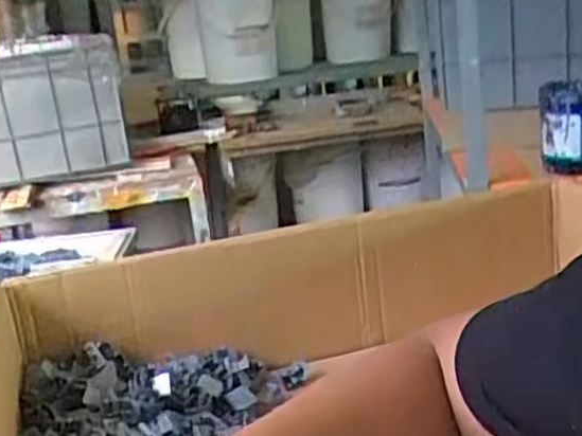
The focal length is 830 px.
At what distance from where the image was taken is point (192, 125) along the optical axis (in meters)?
2.671

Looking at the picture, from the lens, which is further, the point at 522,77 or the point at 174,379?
the point at 522,77

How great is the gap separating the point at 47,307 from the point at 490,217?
52.9 cm

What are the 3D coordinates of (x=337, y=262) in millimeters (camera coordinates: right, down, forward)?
(55, 53, 984)

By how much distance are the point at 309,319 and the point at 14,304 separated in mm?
346

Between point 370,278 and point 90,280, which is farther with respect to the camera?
point 370,278

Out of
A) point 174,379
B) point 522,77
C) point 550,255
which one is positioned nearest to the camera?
point 174,379

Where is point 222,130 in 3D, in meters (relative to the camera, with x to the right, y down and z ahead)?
(-0.217, -0.276, 2.632)

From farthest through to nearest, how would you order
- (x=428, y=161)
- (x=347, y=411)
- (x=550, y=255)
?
(x=428, y=161)
(x=550, y=255)
(x=347, y=411)

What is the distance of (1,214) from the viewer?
209.9 centimetres

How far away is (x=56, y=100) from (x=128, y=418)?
1326 millimetres

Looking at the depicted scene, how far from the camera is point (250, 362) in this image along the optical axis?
94.4cm

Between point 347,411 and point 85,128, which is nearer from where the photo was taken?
point 347,411

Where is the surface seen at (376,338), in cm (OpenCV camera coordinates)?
(10.9, 15.3, 105.3)

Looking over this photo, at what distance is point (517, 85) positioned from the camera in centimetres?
199.4

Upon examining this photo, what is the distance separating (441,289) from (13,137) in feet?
4.770

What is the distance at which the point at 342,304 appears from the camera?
1.029 m

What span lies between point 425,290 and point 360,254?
130 mm

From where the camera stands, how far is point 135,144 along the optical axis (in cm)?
226.4

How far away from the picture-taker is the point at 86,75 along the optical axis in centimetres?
203.3

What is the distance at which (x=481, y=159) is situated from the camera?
4.624ft

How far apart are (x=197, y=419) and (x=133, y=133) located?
158.0 centimetres

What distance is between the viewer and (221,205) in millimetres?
2905
